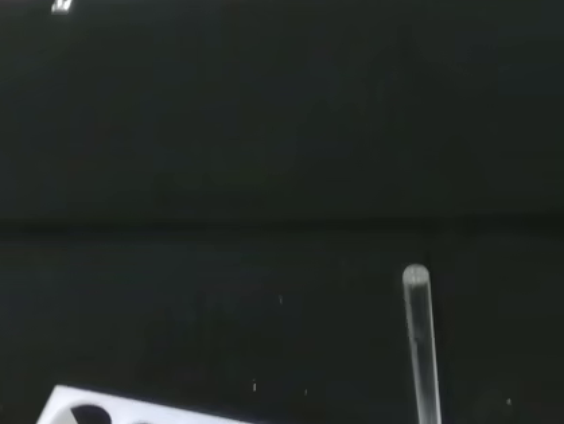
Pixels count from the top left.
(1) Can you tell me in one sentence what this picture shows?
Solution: A clear, round-ended tube or rod lies on a dark surface, with part of a white object with dark round openings showing at the bottom left.
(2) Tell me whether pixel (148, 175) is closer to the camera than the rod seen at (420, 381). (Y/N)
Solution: N
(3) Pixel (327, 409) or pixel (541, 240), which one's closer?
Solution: pixel (327, 409)
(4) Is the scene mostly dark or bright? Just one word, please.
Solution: Dark
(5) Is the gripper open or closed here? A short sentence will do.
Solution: I can't tell, because no gripper fingers are clearly visible in the photo.
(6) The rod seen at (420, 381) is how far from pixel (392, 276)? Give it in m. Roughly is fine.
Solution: 0.27
